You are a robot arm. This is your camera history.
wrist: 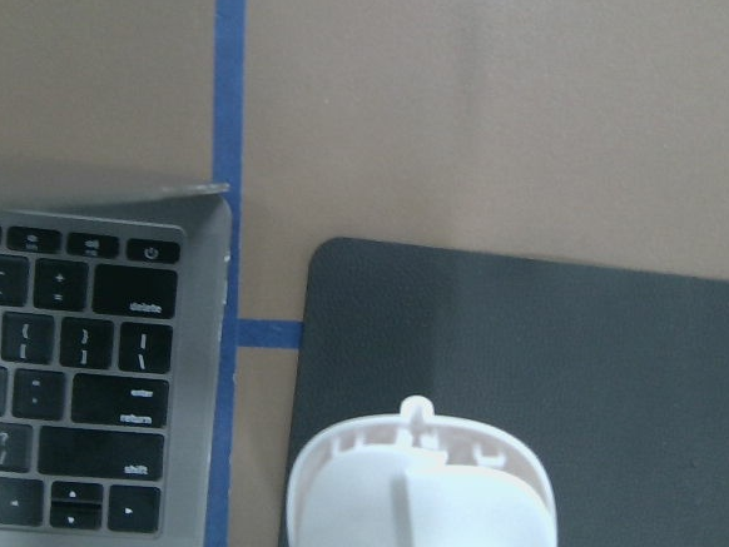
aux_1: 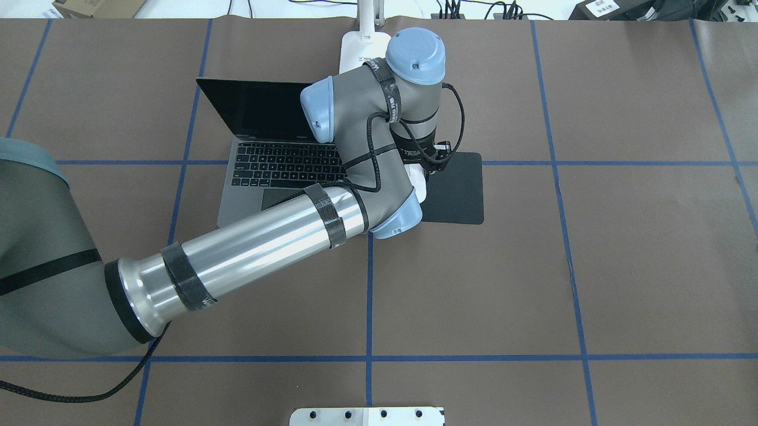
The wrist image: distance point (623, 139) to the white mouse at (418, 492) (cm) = 13.8
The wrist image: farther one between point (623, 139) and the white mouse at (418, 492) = point (623, 139)
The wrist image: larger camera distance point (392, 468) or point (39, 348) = point (39, 348)
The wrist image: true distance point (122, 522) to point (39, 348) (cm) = 6.4
